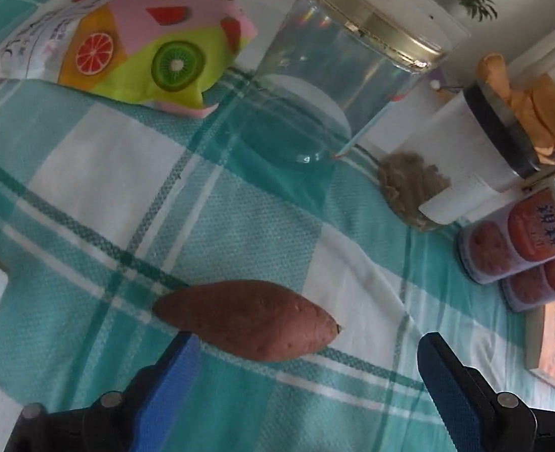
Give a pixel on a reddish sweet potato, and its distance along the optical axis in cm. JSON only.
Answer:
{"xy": [246, 319], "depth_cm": 12.6}

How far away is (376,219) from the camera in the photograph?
0.23m

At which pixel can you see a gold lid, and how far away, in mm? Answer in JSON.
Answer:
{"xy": [376, 11], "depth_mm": 121}

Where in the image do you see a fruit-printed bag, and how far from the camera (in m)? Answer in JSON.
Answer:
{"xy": [150, 47], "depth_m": 0.159}

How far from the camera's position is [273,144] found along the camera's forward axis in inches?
7.99

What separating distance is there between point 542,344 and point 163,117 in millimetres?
426

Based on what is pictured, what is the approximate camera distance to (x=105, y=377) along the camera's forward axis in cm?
11.8

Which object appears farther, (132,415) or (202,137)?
(202,137)

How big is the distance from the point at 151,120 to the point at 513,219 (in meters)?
0.28

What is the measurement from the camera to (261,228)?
0.18 metres

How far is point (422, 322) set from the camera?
20.5cm

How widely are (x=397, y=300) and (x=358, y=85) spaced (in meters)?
0.14

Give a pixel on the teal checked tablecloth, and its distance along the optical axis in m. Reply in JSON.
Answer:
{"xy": [119, 199], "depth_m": 0.156}

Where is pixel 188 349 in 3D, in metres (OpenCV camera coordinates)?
(-0.031, 0.041, 0.097)

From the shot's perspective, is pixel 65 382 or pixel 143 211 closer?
pixel 65 382

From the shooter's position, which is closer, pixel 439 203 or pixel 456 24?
pixel 439 203

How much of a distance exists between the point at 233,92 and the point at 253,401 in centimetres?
20.6

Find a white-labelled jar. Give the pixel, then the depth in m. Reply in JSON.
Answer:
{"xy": [472, 159], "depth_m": 0.179}

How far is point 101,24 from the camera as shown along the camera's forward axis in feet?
0.49

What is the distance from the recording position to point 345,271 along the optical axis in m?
0.19

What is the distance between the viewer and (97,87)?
16.1 cm

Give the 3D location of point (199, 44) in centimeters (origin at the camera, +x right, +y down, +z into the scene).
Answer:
(-5.1, -11.5, 16.9)
